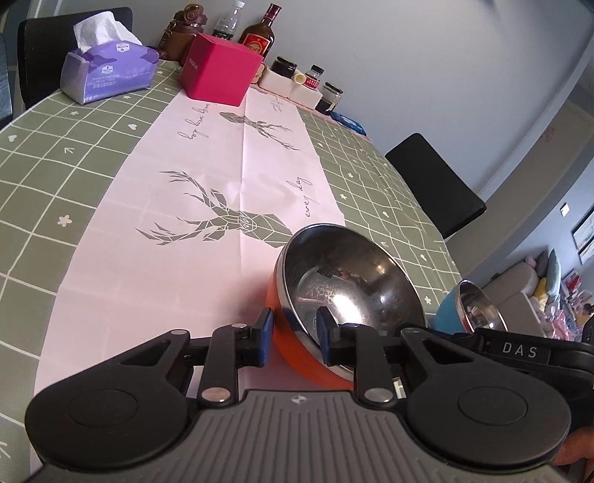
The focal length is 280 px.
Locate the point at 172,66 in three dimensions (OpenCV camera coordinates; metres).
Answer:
(-0.306, -0.440, 0.513)

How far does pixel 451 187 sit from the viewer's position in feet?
2.001

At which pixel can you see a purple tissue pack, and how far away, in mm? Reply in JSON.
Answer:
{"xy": [107, 74], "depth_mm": 270}

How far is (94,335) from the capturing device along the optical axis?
0.444 feet

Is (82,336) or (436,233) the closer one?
(82,336)

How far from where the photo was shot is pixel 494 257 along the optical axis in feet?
6.465

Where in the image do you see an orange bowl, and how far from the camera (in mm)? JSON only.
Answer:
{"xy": [352, 283], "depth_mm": 231}

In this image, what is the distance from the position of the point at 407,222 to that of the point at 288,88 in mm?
518

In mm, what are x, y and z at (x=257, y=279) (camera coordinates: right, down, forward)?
(-36, 27, 240)

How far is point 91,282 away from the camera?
0.155 m

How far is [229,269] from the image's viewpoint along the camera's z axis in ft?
0.757

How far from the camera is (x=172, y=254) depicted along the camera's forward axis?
0.210 meters

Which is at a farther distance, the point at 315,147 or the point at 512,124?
the point at 512,124

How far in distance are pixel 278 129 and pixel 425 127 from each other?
0.749 meters

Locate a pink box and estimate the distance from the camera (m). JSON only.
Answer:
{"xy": [219, 70], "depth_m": 0.412}

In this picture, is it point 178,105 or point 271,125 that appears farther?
point 271,125

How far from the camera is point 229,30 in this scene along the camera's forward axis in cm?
58.5

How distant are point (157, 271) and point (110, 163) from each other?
0.482ft

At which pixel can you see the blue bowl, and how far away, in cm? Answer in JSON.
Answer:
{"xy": [449, 315], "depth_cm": 26.7}

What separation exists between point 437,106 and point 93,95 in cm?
109.0

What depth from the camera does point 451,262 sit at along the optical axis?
49.2cm
